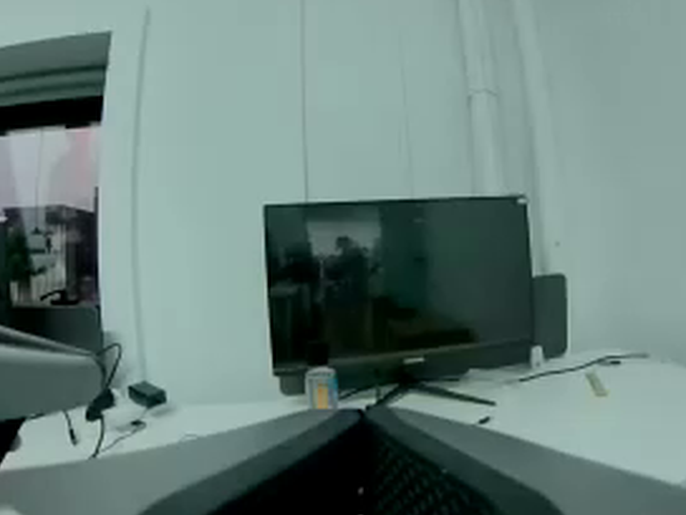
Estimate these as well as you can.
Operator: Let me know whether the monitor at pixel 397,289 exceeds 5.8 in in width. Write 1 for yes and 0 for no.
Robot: 1
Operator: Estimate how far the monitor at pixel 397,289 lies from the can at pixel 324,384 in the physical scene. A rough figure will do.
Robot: 27 cm.
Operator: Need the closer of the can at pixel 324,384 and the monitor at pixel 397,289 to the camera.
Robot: The can.
